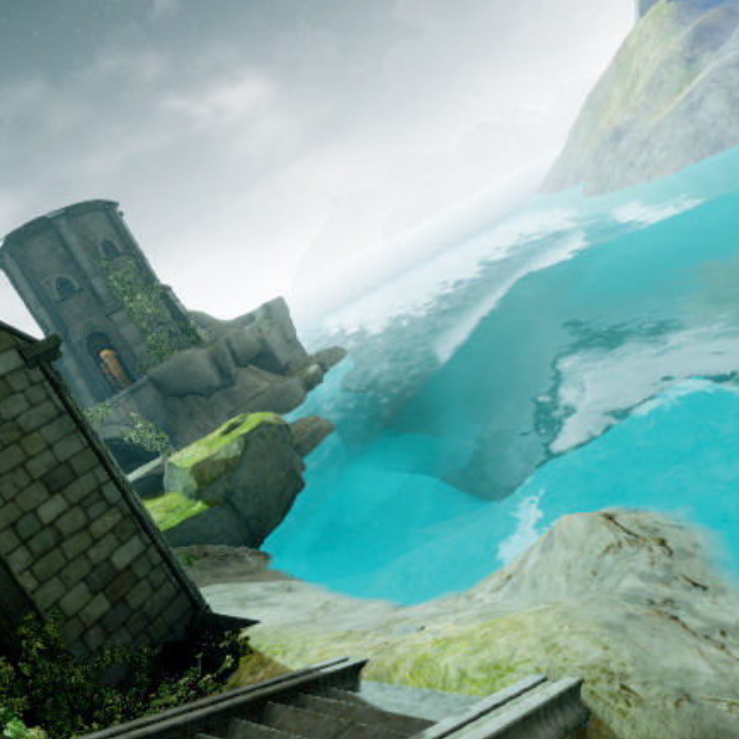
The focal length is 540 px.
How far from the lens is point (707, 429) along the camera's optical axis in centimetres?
1037

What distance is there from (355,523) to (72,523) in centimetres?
922

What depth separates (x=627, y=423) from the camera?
11924 mm

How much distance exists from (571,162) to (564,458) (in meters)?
61.4

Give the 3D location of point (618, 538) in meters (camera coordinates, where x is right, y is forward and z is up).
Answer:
(3.43, 7.80, -2.29)

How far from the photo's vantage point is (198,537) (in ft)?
44.6

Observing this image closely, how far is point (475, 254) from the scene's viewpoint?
72.7 meters

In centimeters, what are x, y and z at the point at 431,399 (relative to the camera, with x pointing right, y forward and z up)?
(421, 3728, -186)

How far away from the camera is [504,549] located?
10.3 meters

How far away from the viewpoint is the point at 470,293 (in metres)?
67.0

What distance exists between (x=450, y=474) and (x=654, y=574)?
16.6m

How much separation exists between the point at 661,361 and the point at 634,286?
5099mm

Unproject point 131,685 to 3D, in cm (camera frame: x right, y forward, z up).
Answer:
(-332, 807, -436)

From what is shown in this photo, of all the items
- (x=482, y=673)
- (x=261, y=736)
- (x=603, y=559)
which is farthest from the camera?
(x=603, y=559)

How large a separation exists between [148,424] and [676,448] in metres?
21.8

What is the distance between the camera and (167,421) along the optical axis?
90.2 ft

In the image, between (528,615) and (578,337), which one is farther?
(578,337)

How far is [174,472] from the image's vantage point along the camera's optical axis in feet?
50.2

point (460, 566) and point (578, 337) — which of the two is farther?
point (578, 337)

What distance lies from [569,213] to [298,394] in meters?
41.4

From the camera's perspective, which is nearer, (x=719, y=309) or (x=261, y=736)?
(x=261, y=736)

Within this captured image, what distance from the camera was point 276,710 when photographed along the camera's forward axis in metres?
5.52

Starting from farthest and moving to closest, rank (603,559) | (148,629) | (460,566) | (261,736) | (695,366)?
(695,366), (460,566), (148,629), (603,559), (261,736)
